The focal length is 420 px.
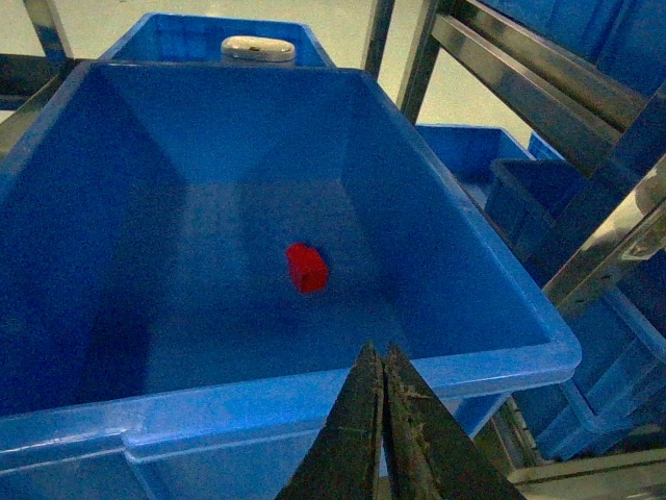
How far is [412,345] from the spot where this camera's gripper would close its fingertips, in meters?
0.340

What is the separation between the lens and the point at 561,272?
1.270ft

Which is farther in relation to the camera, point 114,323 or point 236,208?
point 236,208

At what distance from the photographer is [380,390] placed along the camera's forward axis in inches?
3.18

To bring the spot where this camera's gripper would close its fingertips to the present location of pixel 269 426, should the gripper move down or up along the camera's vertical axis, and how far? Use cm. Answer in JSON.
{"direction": "down", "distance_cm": 4.8}

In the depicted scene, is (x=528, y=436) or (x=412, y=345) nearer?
(x=412, y=345)

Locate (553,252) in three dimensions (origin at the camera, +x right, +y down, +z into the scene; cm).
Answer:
(19.9, -0.6, 38.8)

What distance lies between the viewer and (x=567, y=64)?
0.567 metres

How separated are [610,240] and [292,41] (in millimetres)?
747

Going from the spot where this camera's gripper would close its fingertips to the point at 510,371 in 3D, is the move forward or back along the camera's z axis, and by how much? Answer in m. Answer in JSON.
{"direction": "forward", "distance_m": 0.109}

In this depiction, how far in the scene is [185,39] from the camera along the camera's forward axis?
861mm

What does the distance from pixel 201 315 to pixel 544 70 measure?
0.588 m

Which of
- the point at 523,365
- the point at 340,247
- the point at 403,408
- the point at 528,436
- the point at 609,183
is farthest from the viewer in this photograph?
the point at 528,436

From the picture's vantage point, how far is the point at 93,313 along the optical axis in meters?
0.413

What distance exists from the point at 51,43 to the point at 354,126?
67.7cm

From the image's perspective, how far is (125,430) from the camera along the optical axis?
0.545 feet

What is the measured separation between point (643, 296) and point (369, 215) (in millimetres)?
363

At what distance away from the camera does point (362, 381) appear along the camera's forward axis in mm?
82

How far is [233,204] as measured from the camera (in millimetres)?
589

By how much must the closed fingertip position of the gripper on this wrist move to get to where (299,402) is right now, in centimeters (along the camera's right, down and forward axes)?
(-2.7, 4.0, 8.1)

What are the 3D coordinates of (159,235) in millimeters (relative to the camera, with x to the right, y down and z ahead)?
(-229, -29, 526)

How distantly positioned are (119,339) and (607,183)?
460mm

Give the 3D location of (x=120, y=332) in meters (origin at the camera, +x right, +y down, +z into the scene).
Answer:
(-0.221, 0.074, 0.415)

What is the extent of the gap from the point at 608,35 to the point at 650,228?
1.202 feet

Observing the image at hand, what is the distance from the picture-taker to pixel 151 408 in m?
0.173

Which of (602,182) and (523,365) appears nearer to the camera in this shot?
(523,365)

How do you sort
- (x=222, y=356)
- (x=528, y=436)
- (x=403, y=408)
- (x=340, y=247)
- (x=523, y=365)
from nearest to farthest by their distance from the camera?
(x=403, y=408) < (x=523, y=365) < (x=222, y=356) < (x=340, y=247) < (x=528, y=436)
